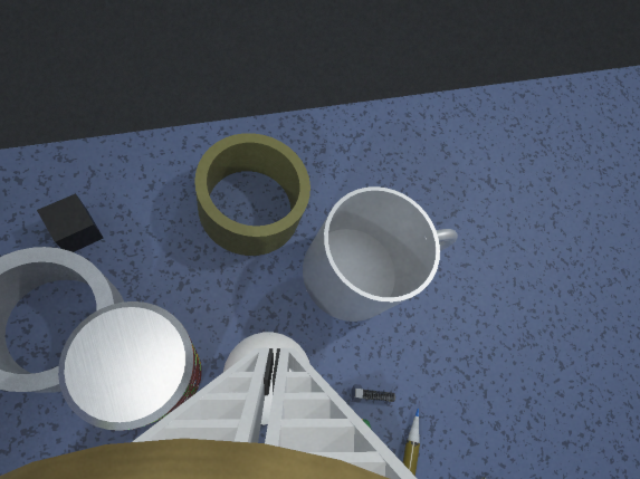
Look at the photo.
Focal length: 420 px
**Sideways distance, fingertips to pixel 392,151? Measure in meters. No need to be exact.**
0.10 m right

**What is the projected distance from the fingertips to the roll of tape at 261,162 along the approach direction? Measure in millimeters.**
About 284 mm

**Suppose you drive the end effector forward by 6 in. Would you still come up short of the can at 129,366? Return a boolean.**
False

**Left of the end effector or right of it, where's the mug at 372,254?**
Right

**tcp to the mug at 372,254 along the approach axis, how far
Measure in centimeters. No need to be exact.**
About 27 cm

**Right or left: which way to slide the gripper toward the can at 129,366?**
Left

